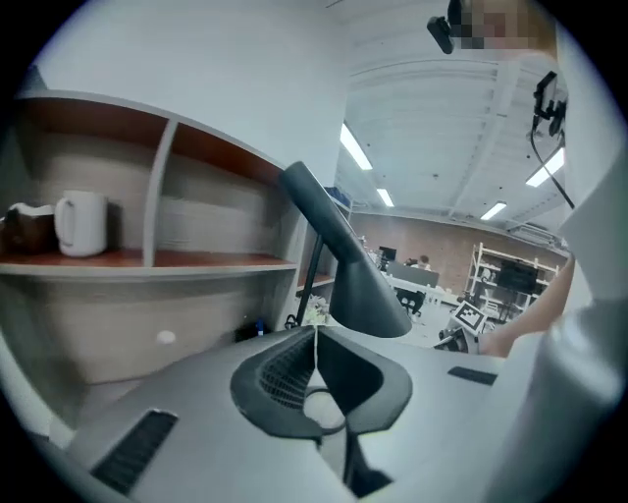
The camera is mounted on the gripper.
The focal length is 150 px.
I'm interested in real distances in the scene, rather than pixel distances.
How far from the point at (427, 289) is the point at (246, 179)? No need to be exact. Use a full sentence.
The distance from the point at (246, 179) to the point at (427, 289) is 8 ft.
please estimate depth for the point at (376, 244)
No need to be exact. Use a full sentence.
Measured from the camera, the point at (376, 244) is 16 ft away.
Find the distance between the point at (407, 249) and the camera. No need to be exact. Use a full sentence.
The distance from the camera to the point at (407, 249) is 15 ft.
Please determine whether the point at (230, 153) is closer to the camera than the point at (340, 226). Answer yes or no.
no
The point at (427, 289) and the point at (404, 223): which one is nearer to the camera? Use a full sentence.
Weighing the point at (427, 289) against the point at (404, 223) for camera distance, the nearer is the point at (427, 289).
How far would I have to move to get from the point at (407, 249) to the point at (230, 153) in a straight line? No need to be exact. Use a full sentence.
The direct distance between the point at (407, 249) and the point at (230, 153) works out to 17 ft.
